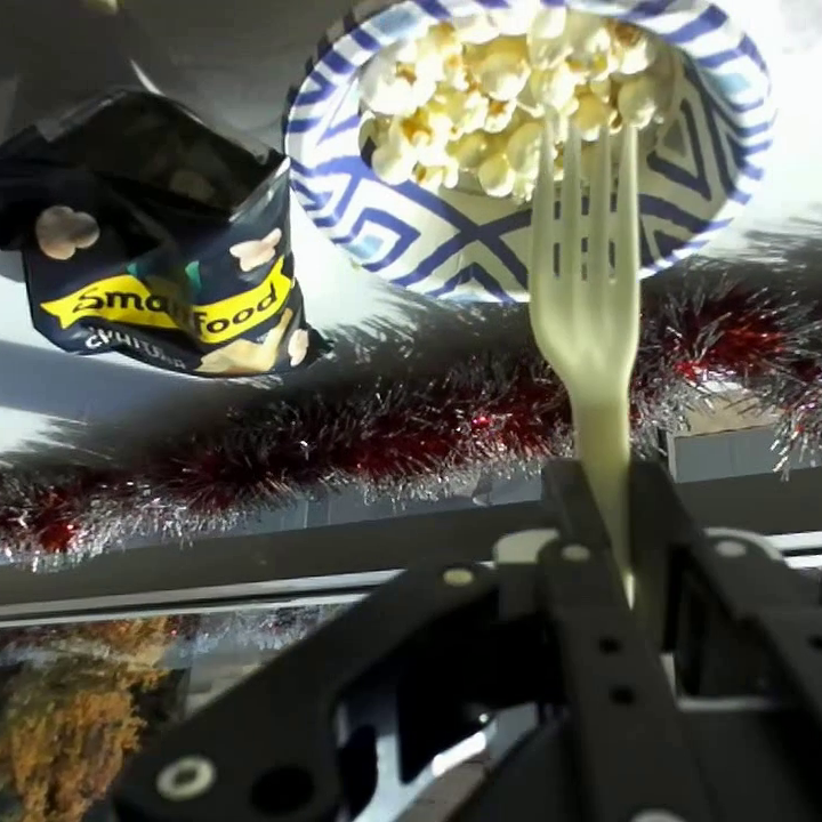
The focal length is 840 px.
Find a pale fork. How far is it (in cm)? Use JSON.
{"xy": [582, 306], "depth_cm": 17.1}
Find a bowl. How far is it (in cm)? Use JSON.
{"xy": [440, 241], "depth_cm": 29.2}
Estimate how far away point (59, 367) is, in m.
0.493
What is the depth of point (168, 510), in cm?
60.3
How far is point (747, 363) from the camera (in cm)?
40.2
